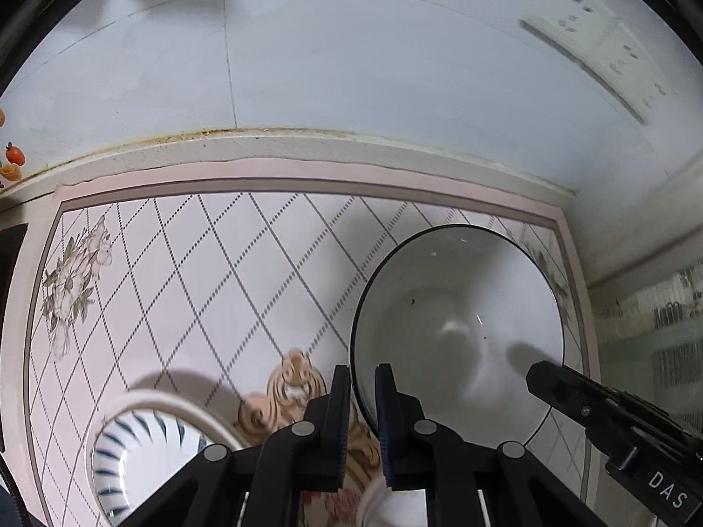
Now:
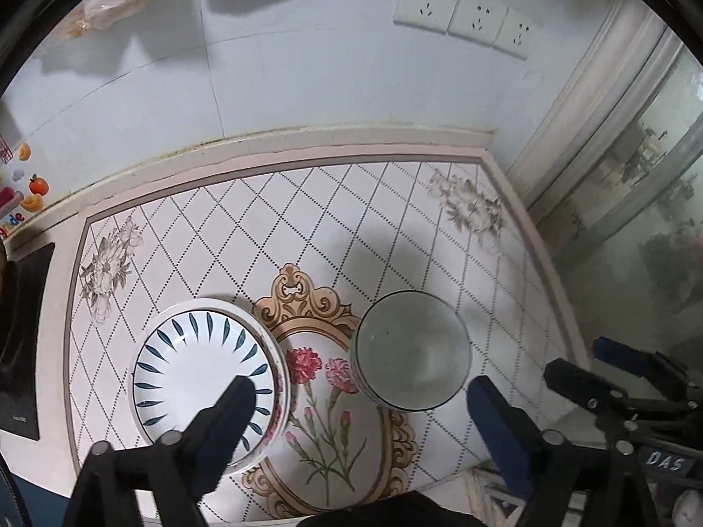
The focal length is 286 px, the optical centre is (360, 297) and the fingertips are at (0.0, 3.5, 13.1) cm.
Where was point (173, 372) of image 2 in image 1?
[138, 467]
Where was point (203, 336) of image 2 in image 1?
[172, 438]
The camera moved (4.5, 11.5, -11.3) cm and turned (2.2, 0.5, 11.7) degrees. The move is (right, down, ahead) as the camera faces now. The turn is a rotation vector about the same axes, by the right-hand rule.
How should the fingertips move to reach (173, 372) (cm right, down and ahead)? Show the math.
Match in image 1: (138, 467)
Lens distortion: too large to triangulate
Depth ≈ 27.6 cm
Right of the camera ≈ -22.1 cm
Down from the camera ≈ 8.9 cm
Offset = (right, down, depth) - fingertips = (-22.1, 8.9, 27.6) - (0.0, 3.5, 13.1) = (-22.1, 5.4, 14.5) cm
Is that point where the fingertips would close? no
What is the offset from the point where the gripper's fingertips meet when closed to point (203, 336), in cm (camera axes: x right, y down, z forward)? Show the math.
Match in image 1: (172, 438)
Lens distortion: too large to triangulate
Depth ≈ 29.5 cm
Right of the camera ≈ -18.3 cm
Down from the camera ≈ 4.6 cm
Offset = (right, down, depth) - fingertips = (-18.3, 4.6, 29.5) - (0.0, 3.5, 13.1) = (-18.3, 1.1, 16.4) cm
Is that point where the fingertips would close? no
